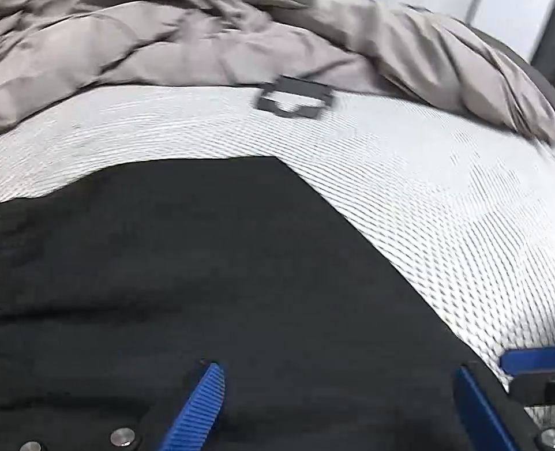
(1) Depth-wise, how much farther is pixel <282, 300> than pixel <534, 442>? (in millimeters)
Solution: 158
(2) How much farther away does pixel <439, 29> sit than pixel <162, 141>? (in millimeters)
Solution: 138
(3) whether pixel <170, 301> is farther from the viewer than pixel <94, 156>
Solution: No
